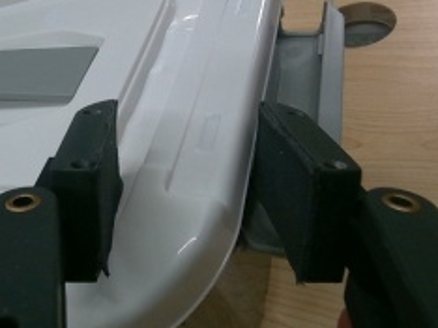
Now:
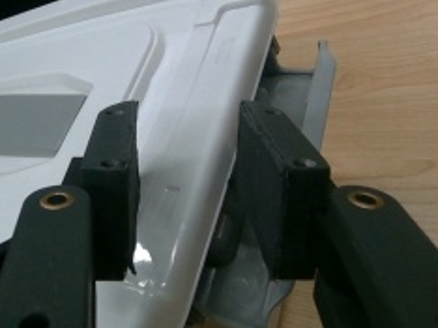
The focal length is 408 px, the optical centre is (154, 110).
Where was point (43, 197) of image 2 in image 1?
on the gripper
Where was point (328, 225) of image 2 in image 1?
on the gripper
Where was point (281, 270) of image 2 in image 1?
on the gripper
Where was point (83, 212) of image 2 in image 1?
on the gripper
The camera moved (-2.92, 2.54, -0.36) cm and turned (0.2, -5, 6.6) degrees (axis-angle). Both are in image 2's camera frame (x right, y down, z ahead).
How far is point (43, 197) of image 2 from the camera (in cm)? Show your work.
Same point in image 1: it moves with the camera, so can't triangulate
Depth by eye ≈ 6.8 cm
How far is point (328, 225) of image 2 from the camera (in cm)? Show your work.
Same point in image 1: it moves with the camera, so can't triangulate
Depth by eye ≈ 6.7 cm
